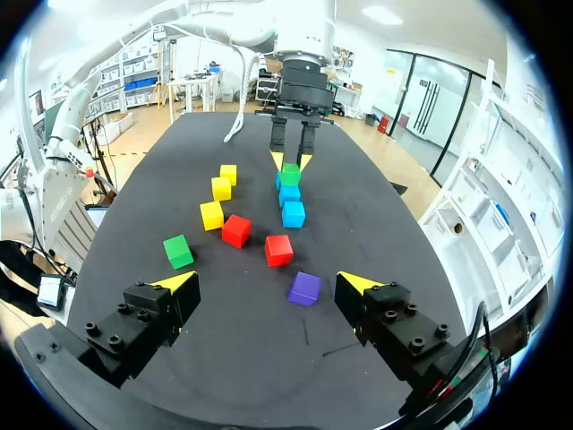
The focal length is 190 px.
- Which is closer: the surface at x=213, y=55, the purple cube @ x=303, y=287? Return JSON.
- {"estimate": "purple cube @ x=303, y=287"}
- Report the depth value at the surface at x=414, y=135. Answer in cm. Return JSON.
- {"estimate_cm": 302.0}
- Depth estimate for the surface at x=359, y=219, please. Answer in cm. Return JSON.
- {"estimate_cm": 34.1}
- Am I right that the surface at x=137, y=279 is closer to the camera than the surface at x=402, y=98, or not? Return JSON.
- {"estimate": true}
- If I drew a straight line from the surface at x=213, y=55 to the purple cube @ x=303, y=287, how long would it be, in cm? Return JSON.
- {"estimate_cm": 464.3}
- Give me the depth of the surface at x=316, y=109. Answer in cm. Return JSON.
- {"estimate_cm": 27.4}
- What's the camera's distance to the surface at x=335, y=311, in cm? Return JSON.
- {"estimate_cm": 20.9}
